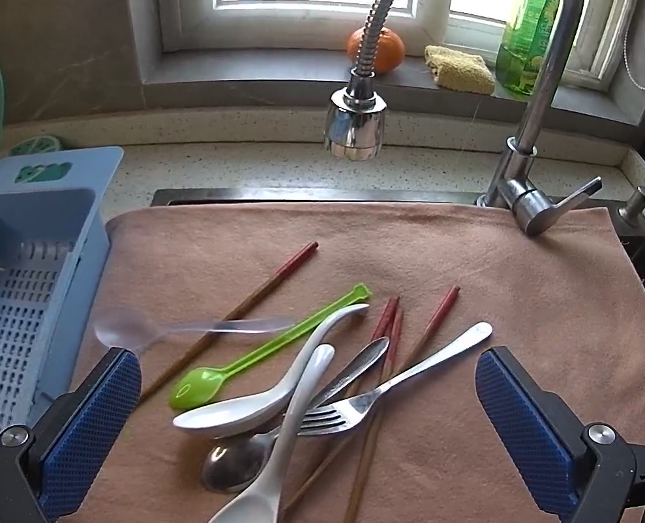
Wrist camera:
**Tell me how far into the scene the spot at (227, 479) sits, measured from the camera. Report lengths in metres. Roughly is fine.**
0.22 m.

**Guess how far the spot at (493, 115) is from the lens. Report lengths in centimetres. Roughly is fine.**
50 cm.

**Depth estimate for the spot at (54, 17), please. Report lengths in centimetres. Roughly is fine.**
34 cm.

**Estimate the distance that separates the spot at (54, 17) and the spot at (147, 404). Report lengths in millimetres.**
456 mm.

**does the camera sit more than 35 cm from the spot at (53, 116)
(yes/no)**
Yes.

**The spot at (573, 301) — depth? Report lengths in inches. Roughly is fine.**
13 in.

